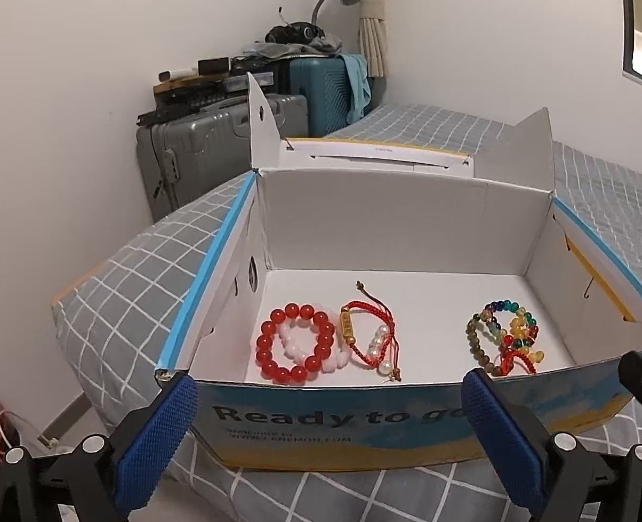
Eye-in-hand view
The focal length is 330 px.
1. The point at column 99, row 360 closer than 59cm to the lens? Yes or no?
yes
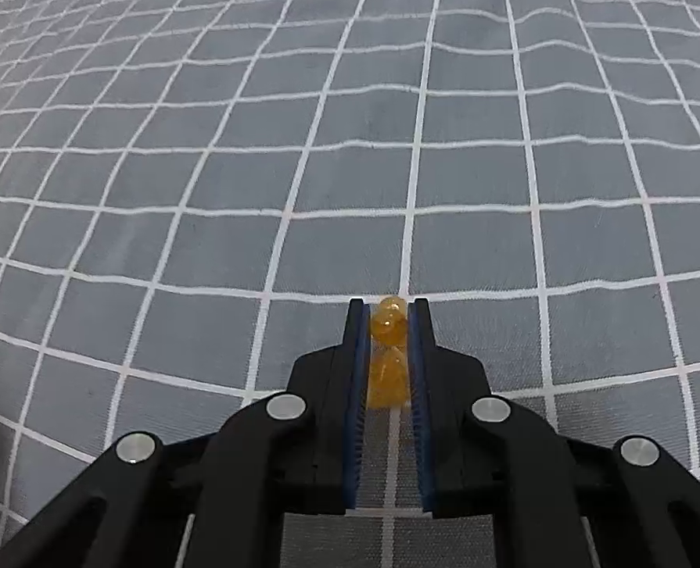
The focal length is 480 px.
2. The point at column 291, row 537 closer than 25cm to the lens? Yes or no?
yes
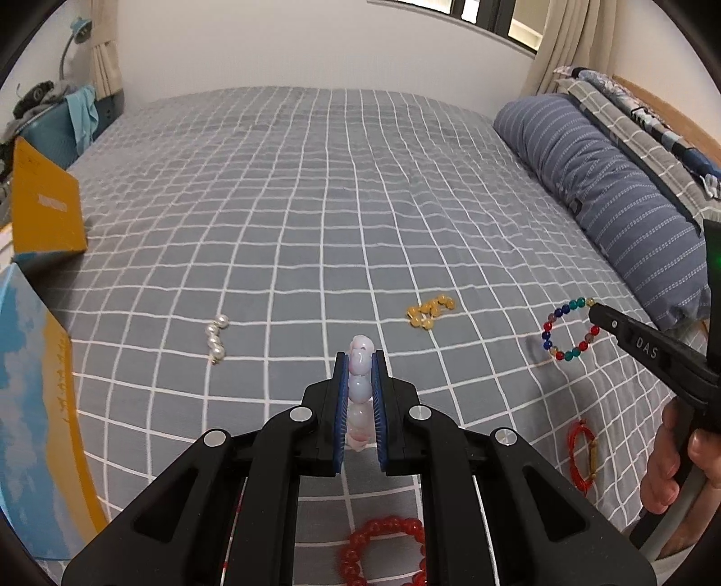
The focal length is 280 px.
3. The point at column 340, row 83 closer than 200cm to the lens? Yes or no?
yes
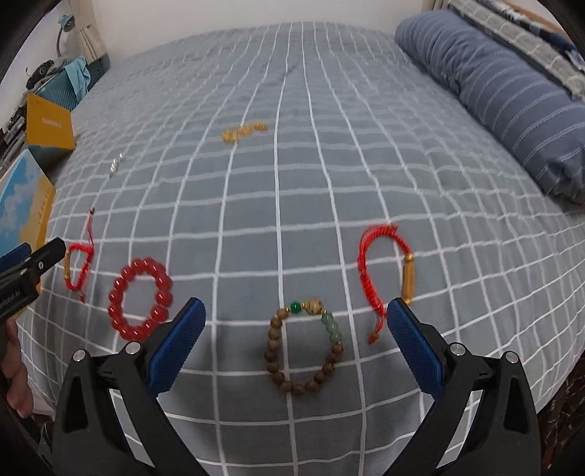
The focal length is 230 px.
4. The point at column 465, row 263 closer than 39cm to the lens? Yes or no?
yes
